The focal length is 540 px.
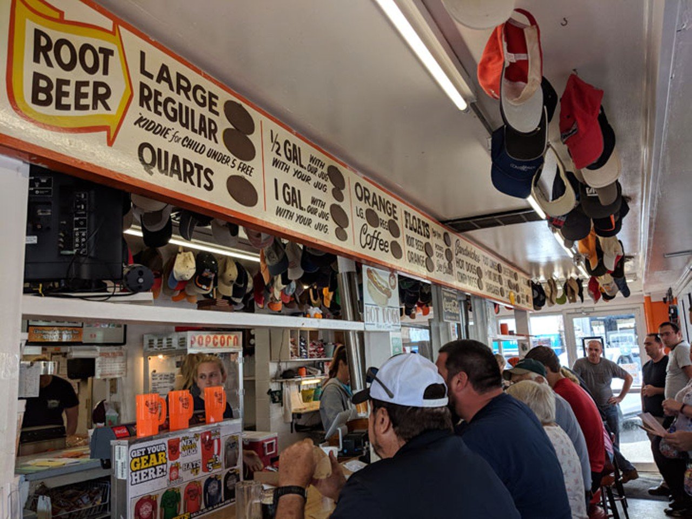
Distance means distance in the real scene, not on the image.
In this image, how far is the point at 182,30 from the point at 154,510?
216 centimetres

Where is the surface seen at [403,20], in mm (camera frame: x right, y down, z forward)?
(222, -931, 2111)

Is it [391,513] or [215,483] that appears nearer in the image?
[391,513]

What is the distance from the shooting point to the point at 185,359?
4562mm

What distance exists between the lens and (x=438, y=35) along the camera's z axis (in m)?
2.51

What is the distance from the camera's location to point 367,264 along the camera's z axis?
4.20m

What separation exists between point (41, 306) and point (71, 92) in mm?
742

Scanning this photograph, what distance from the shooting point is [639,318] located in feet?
43.3

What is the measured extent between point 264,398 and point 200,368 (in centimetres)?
532

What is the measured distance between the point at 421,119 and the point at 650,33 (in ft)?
4.13

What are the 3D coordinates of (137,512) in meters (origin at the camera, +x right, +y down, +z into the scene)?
(-0.94, 1.13, 2.43)

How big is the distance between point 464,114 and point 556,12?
0.94m

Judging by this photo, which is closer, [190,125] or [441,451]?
[441,451]

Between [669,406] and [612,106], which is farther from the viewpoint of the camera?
[669,406]

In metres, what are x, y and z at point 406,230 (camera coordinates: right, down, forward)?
(0.54, -0.26, 4.84)

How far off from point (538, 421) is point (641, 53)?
186 cm

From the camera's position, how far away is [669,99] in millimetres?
2709

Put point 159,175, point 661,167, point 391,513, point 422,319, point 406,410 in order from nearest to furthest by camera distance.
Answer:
1. point 391,513
2. point 406,410
3. point 159,175
4. point 661,167
5. point 422,319

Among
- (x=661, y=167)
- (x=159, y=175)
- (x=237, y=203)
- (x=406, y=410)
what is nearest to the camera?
(x=406, y=410)

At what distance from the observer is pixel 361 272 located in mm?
4262

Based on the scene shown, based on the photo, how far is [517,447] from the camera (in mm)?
2107

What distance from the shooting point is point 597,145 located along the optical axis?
8.89ft

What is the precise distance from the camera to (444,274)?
573 centimetres
